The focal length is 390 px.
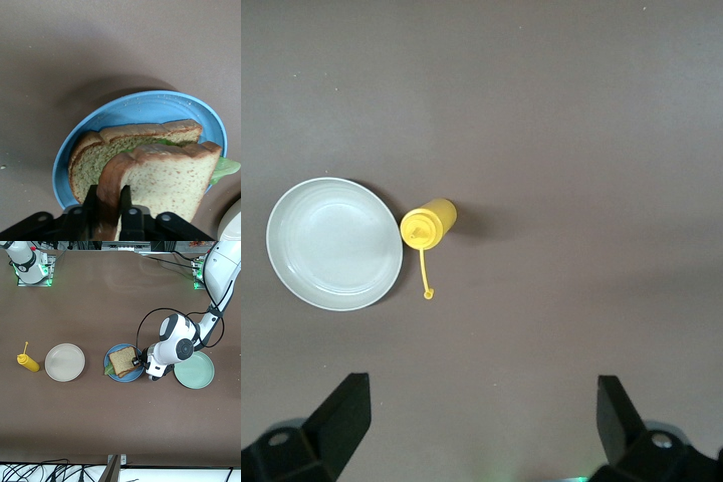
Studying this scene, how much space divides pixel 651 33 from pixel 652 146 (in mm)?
149

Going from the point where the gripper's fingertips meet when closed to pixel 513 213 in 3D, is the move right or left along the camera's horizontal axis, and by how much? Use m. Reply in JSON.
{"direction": "right", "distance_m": 0.045}

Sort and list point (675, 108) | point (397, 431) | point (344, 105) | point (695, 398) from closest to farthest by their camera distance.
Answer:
point (675, 108), point (344, 105), point (695, 398), point (397, 431)

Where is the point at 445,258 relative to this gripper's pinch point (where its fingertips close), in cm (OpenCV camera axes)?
(-5.7, -3.4, 43.0)

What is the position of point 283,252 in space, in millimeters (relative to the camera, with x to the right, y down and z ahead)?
(-293, 17, 599)

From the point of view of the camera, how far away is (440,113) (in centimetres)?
55.1

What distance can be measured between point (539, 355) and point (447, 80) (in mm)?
434

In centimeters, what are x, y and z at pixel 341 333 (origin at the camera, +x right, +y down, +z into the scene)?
(-22.4, 14.8, 63.5)

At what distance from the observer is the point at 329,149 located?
0.576 metres

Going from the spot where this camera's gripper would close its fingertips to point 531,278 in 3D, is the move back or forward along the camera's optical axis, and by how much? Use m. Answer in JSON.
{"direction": "forward", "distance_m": 0.423}

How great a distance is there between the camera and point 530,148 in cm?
54.9

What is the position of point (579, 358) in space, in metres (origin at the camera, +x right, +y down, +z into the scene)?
(0.156, 0.187, 0.608)

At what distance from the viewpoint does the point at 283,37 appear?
21.62 inches

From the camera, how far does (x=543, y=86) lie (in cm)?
53.1

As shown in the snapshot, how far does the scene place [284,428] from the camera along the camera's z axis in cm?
11.5

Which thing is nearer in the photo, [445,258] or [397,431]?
[445,258]

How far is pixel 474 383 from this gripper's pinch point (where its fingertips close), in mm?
500

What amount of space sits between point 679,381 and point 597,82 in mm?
480

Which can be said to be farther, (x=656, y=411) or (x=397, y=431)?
(x=397, y=431)

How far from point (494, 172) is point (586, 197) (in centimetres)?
13.9

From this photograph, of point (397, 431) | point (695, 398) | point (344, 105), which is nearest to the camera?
point (344, 105)

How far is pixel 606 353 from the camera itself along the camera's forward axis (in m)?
0.602

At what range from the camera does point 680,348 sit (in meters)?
0.591

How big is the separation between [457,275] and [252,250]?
316mm

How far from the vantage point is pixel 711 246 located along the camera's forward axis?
0.554 meters

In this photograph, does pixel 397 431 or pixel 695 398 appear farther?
pixel 397 431

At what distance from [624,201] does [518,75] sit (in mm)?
232
